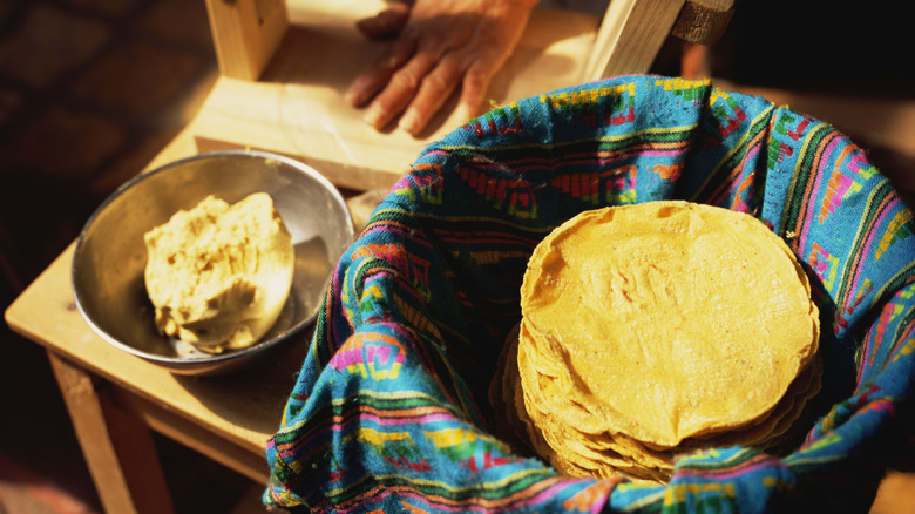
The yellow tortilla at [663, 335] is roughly 15.2 cm across.
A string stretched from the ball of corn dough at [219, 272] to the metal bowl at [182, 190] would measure 9.4 cm.
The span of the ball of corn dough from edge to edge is 9.9 cm.
